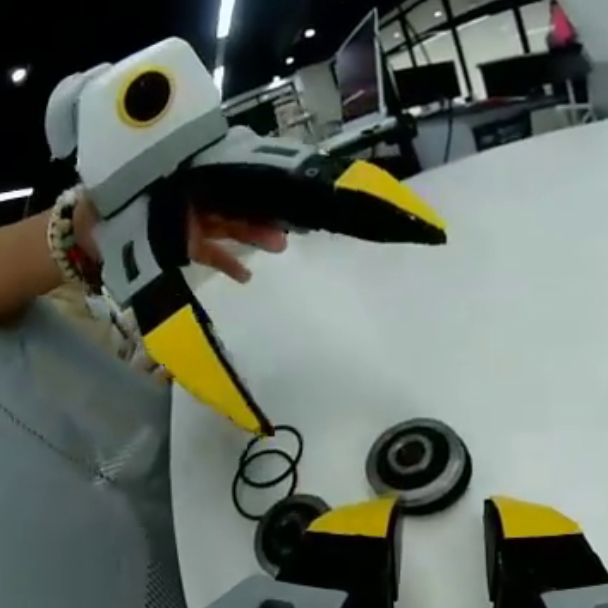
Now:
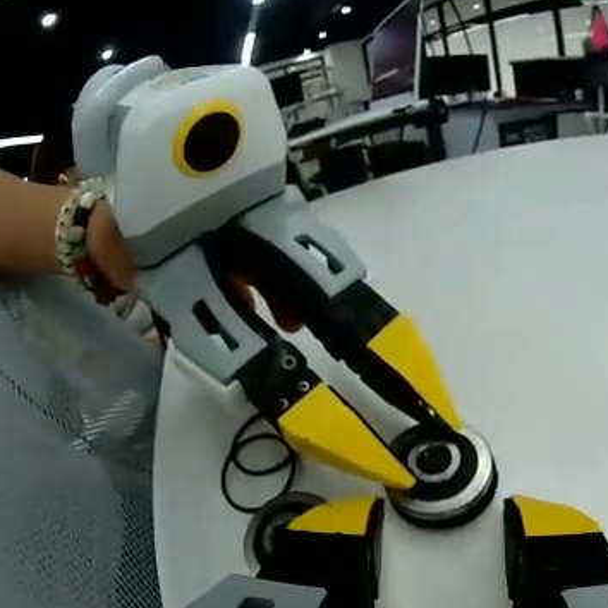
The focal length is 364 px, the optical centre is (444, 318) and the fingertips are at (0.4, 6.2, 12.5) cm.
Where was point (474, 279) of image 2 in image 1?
[449, 285]
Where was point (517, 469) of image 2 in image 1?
[499, 469]
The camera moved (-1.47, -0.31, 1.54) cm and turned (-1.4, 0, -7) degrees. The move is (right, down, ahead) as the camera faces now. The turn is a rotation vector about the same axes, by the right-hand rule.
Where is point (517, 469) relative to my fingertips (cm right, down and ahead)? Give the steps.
Same point in image 1: (499, 469)
Lens distortion: too large to triangulate
Depth by eye ≈ 13.8 cm
Right of the camera ≈ 3.0 cm
Down from the camera ≈ 6.2 cm
Offset = (right, down, depth) − fingertips = (3.0, 6.2, 13.8) − (0.4, 6.2, 12.5) = (2.6, 0.0, 1.3) cm
Between the fingers? maybe
